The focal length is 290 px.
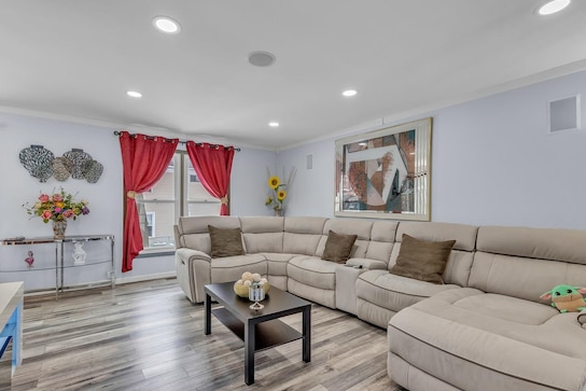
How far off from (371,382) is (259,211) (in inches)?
164

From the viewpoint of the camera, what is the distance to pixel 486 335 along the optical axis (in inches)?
63.1

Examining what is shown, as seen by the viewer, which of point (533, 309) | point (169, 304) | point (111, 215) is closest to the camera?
point (533, 309)

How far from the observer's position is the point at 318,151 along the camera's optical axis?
5.14 meters

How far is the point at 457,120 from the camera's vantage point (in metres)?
3.39

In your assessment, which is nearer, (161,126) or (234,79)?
(234,79)

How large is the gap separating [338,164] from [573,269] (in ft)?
9.83

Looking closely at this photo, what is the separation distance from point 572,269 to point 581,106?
1.39 metres

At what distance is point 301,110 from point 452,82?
1654 millimetres

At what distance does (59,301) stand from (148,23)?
11.2 ft

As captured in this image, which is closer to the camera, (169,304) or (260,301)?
(260,301)

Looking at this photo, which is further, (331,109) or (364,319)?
(331,109)

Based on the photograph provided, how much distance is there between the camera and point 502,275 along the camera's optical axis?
2551mm

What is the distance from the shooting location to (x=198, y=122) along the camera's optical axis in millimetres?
4205

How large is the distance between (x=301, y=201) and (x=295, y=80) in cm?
283

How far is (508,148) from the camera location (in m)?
3.00

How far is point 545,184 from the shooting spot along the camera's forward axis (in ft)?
9.06

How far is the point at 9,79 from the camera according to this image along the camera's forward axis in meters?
2.74

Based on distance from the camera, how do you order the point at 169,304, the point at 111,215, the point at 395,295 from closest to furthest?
1. the point at 395,295
2. the point at 169,304
3. the point at 111,215

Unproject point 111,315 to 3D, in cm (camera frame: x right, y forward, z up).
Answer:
(-197, 301, -130)

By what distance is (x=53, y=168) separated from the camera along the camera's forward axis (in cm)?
376

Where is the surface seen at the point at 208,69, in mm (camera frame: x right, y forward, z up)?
(-756, 2616, 1110)

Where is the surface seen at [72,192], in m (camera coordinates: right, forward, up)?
(-3.03, 3.89, 0.04)
